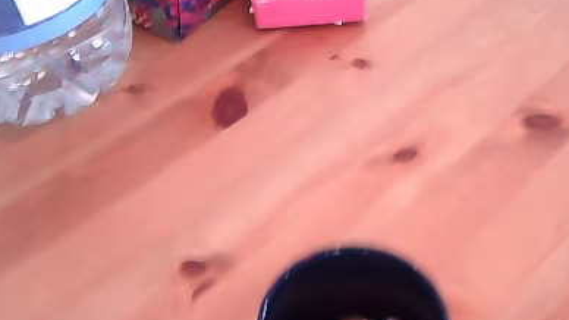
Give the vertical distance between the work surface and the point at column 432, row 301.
About 3.6 inches.
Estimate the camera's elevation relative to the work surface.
About 13.9 inches.
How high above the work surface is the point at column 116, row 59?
About 0.9 inches.
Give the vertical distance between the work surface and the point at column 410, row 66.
About 0.0 inches.
